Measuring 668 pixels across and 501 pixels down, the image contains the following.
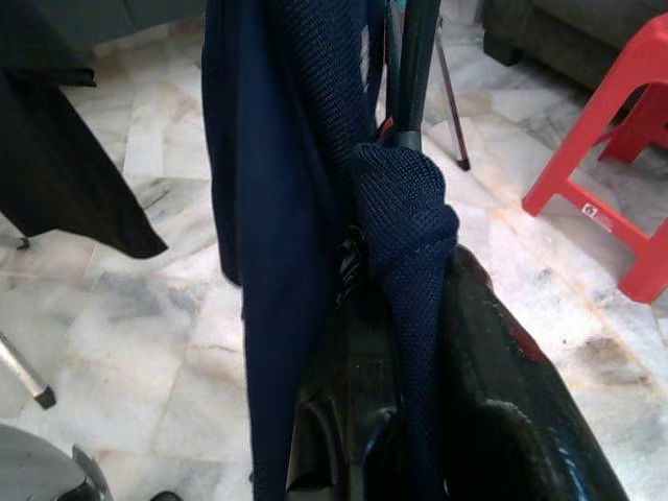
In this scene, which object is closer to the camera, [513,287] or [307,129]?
[307,129]

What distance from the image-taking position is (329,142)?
8.5cm

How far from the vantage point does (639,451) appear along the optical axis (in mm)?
684

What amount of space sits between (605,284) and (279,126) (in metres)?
0.96

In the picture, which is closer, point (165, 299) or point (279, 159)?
point (279, 159)

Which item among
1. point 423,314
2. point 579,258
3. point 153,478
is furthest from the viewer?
point 579,258

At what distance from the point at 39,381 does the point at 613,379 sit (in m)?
1.04

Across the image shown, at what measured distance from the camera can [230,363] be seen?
801mm

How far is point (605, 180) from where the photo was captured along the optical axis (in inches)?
39.94

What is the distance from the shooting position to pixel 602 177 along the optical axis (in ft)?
3.35

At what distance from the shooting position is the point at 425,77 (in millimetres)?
86

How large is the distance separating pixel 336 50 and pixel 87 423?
879 mm

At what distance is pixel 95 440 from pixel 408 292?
0.86 metres

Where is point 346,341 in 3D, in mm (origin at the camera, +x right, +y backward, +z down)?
(1, -60, 14)

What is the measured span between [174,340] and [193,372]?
7.9 centimetres

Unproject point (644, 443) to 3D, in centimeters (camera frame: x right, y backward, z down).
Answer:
(50.6, -69.1, 32.2)

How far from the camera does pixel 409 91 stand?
85 mm

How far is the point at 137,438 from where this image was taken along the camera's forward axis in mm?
727

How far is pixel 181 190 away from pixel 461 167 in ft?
2.34

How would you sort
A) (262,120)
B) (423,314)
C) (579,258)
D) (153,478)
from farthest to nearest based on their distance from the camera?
(579,258) → (153,478) → (262,120) → (423,314)

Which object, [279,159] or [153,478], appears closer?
[279,159]

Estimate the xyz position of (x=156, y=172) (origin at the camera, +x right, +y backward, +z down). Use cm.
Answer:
(-47.6, -109.9, -19.6)

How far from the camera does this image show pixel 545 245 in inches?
36.13
